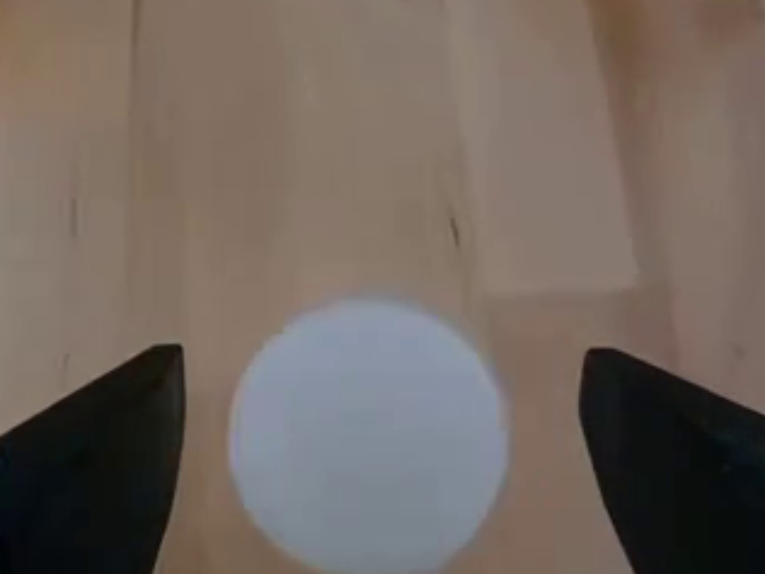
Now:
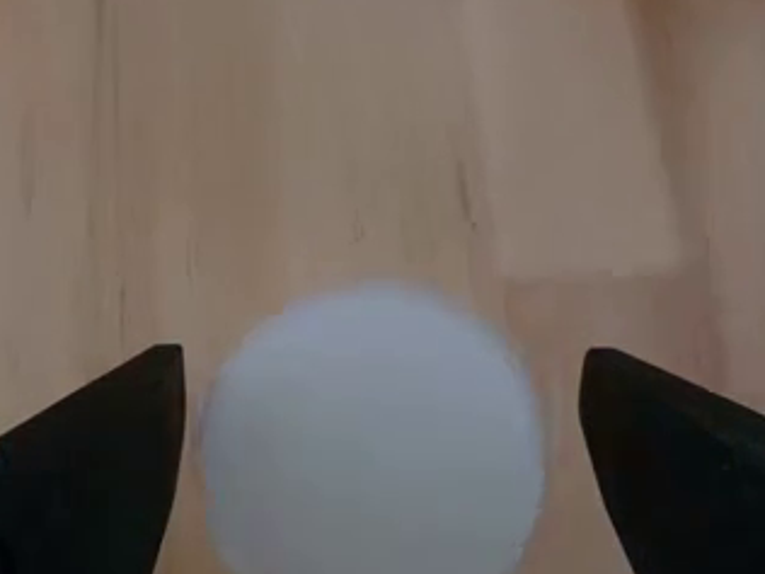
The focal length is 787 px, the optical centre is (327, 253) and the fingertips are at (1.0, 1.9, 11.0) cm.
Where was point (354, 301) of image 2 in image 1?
[358, 315]
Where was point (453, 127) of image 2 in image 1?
[441, 164]
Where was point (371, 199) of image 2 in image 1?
[370, 226]
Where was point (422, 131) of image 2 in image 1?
[415, 167]
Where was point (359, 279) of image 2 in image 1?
[359, 295]
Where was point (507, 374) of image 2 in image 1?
[482, 382]
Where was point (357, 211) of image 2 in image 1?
[357, 236]
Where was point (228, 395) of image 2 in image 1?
[248, 400]
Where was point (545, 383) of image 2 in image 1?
[521, 388]
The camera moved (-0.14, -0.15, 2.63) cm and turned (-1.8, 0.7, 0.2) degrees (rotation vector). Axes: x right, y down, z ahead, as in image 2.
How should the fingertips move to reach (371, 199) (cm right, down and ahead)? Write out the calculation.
Match in image 1: (370, 226)
Lens distortion: small, but the point shifts too little to triangulate reliably
Estimated depth ≈ 18.1 cm
Right of the camera = (x − centre x) × depth ÷ focal length = (371 − 327) × 18.1 ÷ 787 = 1.0 cm
Down from the camera = (y − centre y) × depth ÷ focal length = (199 − 253) × 18.1 ÷ 787 = -1.2 cm
From the fingertips = (right, down, depth) − fingertips = (1.0, -1.2, 18.1) − (1.0, 1.9, 11.0) = (0.0, -3.1, 7.1) cm
Would the fingertips close on that exact spot? no
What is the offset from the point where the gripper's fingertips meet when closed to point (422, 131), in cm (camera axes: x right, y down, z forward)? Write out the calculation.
Match in image 1: (415, 167)
Lens distortion: small
Without the rotation = (415, 167) rotated by (1.8, -0.7, -0.2) degrees = (405, 142)
Shift in x = 405 − 422 = -17 px
Pixels from centre = 405 − 327 = 78 px
Depth = (focal length × move right − pixels from centre × move ahead) ÷ shift = (787 × (-0.14) − 78 × 2.63) ÷ (-17) = (-110.18 − 205.14) ÷ (-17) = -315.32 ÷ (-17) = 18.5 cm
Right of the camera = (x − centre x) × depth ÷ focal length = (422 − 327) × 18.5 ÷ 787 = 2.2 cm
Down from the camera = (y − centre y) × depth ÷ focal length = (131 − 253) × 18.5 ÷ 787 = -2.9 cm
From the fingertips = (right, down, depth) − fingertips = (2.2, -2.9, 18.5) − (1.0, 1.9, 11.0) = (1.2, -4.8, 7.5) cm
Would the fingertips close on that exact spot? no
